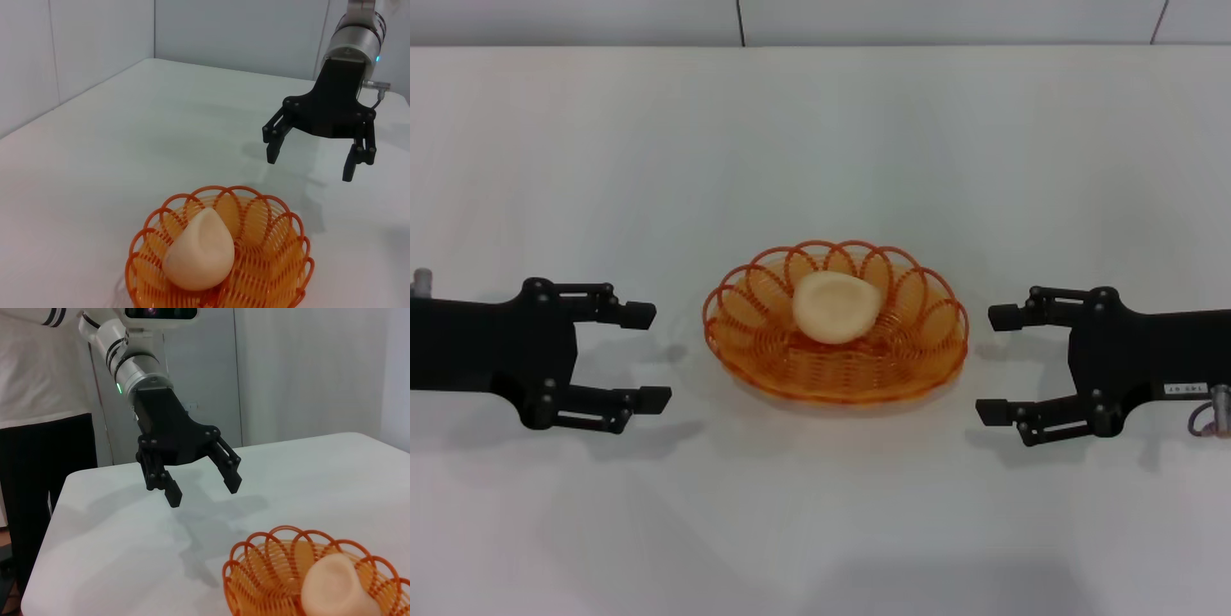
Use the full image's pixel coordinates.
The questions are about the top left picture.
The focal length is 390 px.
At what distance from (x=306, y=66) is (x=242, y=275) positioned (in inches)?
25.83

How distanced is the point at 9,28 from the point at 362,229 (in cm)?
48.9

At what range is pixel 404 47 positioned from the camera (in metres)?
0.82

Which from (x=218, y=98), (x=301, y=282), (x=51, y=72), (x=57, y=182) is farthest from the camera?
(x=218, y=98)

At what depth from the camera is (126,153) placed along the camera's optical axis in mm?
528

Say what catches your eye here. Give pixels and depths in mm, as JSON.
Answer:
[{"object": "basket", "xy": [269, 270], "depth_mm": 334}]

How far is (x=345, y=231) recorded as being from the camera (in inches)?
16.29

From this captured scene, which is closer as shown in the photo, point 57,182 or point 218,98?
point 57,182

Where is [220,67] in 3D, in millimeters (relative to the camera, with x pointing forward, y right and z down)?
(929, 48, -211)

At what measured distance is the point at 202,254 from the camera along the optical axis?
0.998ft

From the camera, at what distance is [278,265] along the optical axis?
330mm

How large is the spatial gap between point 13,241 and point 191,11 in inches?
26.76

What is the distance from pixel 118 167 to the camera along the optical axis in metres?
0.49

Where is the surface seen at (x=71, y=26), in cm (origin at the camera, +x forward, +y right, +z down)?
(62.3, -20.4, -20.4)

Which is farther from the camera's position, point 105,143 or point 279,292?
point 105,143

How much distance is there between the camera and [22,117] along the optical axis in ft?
1.86

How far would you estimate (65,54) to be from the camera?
24.62 inches

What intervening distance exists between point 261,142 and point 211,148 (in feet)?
0.27
